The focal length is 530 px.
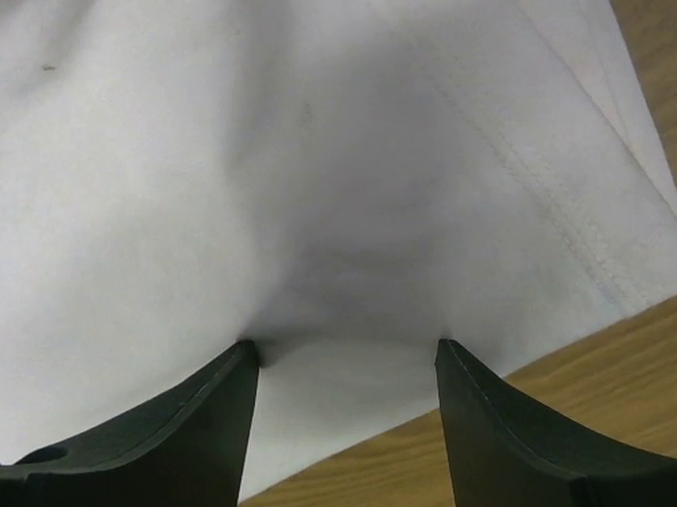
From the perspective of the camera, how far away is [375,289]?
0.461 feet

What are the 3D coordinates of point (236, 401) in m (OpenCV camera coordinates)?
(-0.024, 0.035, 0.125)

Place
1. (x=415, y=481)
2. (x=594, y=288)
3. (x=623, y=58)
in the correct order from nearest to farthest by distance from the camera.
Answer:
(x=623, y=58) → (x=594, y=288) → (x=415, y=481)

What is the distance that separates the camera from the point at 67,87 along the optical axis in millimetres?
126

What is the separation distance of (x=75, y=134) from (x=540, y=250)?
11.7cm

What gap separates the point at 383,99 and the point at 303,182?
2.7cm

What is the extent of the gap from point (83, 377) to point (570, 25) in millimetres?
159

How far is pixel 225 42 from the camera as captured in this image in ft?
0.384

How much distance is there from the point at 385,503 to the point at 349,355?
0.065 meters

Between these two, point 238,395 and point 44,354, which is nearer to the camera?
point 238,395

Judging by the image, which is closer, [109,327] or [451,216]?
[451,216]

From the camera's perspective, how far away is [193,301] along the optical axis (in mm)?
146

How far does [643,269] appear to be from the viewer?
135mm

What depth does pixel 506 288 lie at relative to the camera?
0.457 ft

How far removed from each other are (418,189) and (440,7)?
1.55 inches

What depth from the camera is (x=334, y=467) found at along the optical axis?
173mm

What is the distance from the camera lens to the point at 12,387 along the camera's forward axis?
16.4 cm

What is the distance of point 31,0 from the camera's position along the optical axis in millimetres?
117

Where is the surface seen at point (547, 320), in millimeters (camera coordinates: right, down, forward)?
(58, 19, 143)

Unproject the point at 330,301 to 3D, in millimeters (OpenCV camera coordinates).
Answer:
(-2, 13, 143)

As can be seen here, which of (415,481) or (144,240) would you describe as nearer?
(144,240)

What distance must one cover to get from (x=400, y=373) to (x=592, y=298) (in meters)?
0.057

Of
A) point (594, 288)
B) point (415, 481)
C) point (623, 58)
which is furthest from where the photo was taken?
point (415, 481)
